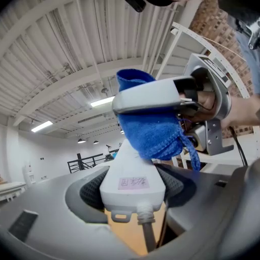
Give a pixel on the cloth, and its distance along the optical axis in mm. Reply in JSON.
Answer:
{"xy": [152, 127], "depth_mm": 95}

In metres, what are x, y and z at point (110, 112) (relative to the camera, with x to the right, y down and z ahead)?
(-0.871, -0.743, 3.220)

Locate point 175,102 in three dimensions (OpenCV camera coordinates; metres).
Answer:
(0.049, -0.030, 0.074)

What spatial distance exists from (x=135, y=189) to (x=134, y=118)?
0.260 ft

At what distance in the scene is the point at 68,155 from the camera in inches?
126.49

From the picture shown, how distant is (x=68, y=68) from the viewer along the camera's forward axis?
1.024 meters

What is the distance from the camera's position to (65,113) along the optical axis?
7.706 feet

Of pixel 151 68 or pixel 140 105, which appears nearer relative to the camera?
pixel 140 105

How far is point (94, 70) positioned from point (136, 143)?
186.9cm

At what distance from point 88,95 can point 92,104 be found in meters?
0.490

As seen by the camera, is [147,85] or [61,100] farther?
[61,100]

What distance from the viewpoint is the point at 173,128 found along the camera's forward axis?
0.299ft

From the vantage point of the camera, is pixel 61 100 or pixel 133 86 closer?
pixel 133 86

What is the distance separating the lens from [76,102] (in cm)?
212.9

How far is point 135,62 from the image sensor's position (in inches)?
53.40

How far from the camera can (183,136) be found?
3.53 inches

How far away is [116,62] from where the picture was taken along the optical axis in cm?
130.3

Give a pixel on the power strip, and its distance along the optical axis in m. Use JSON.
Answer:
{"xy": [134, 173], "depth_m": 0.067}

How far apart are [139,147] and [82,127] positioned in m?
4.311
